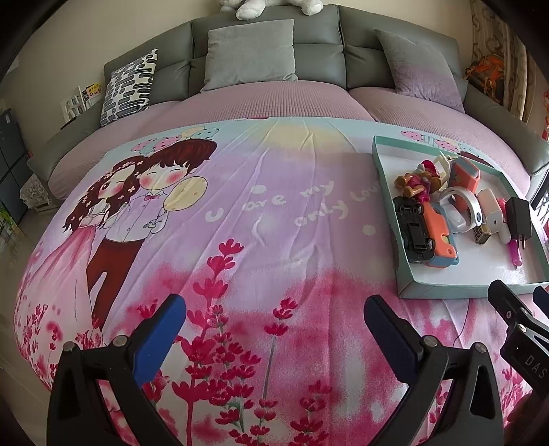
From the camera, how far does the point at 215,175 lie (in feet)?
0.879

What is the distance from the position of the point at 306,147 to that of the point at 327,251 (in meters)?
0.184

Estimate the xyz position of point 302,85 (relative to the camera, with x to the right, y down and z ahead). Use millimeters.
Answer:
(102, -528, 599)

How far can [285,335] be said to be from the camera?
0.138 m

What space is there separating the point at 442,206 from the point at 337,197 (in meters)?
0.132

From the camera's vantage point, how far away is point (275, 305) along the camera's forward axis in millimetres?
154

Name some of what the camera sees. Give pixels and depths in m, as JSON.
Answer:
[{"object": "pink cartoon bedspread", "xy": [240, 220], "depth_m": 0.214}]

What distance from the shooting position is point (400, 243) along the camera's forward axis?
0.486 feet

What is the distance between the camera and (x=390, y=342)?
0.241ft

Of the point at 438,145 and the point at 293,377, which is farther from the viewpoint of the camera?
the point at 438,145

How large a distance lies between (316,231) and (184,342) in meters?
0.152

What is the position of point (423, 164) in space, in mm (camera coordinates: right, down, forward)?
(176, -84, 192)

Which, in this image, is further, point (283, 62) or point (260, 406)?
point (283, 62)

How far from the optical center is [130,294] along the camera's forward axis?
16.5 cm

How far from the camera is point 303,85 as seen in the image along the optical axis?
0.605 m

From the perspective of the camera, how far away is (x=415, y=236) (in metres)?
0.150

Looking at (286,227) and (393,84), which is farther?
(393,84)

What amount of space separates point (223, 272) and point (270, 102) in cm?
49.8
